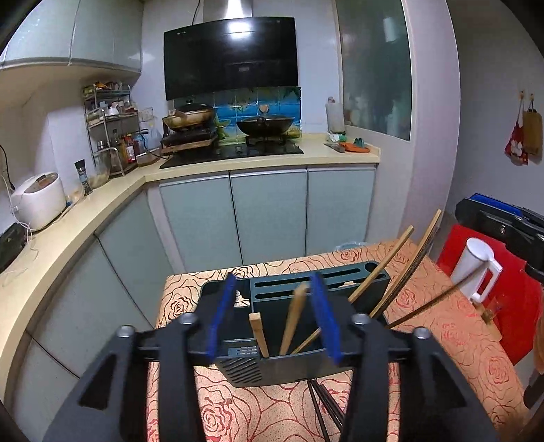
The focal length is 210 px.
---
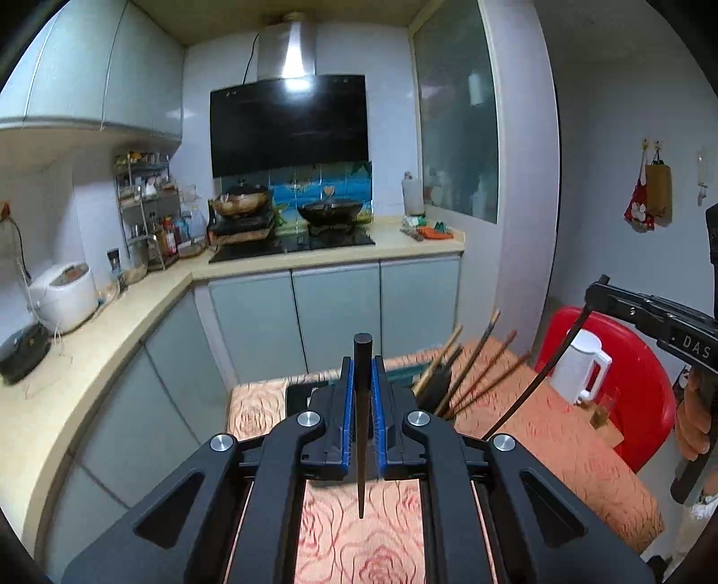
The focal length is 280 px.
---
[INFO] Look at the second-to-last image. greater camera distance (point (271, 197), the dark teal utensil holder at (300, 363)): Point (271, 197)
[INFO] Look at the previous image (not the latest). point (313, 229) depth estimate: 115.5 cm
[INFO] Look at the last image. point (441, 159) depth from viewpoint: 124.0 cm
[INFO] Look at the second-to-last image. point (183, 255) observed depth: 116.8 cm
